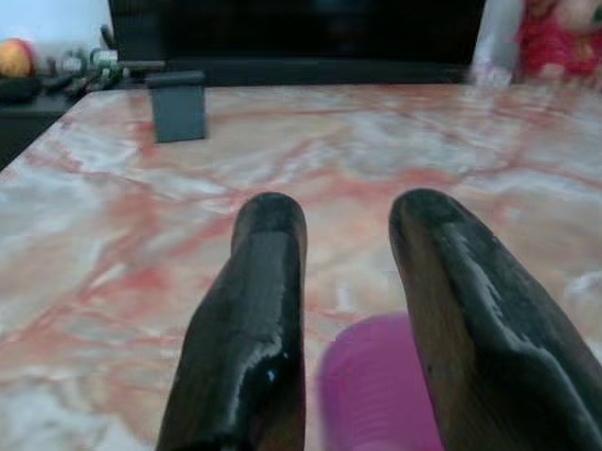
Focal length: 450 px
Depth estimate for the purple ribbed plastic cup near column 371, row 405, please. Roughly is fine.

around 14 cm

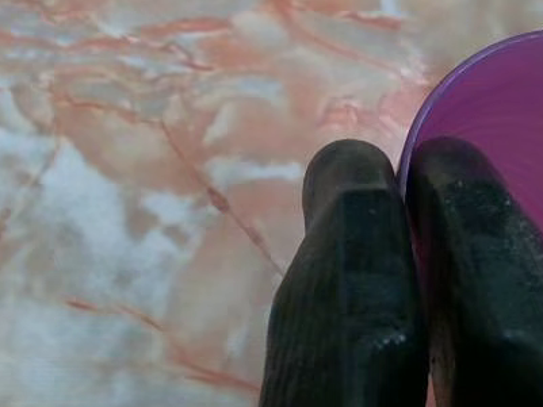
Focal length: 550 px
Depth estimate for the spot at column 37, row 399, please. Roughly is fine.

around 19 cm

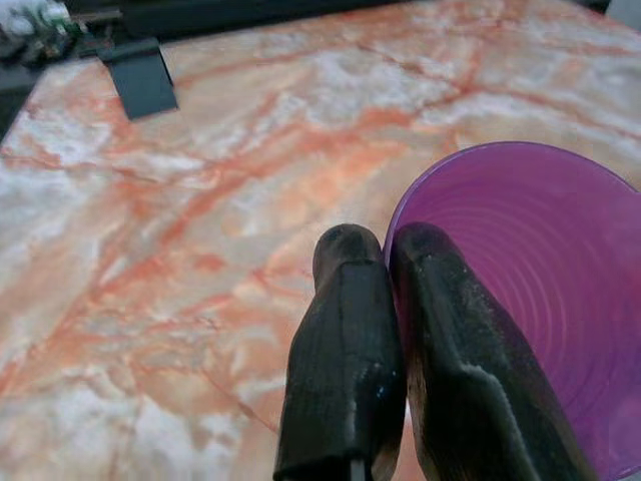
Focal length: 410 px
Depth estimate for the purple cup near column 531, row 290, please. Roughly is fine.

around 13 cm

